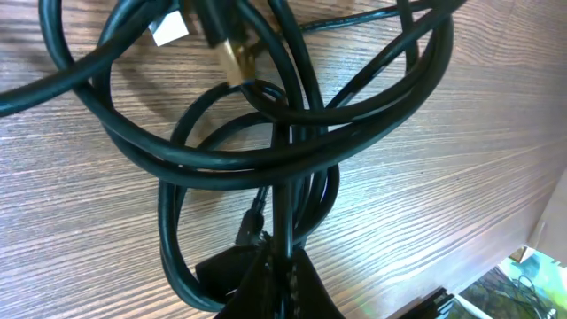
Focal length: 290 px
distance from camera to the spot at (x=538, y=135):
43.2 cm
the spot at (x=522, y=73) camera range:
32.5 cm
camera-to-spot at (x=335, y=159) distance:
8.7 cm
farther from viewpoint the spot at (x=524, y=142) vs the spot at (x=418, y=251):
The spot at (x=524, y=142)
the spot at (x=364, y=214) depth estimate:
26.1 cm
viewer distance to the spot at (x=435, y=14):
9.8 cm
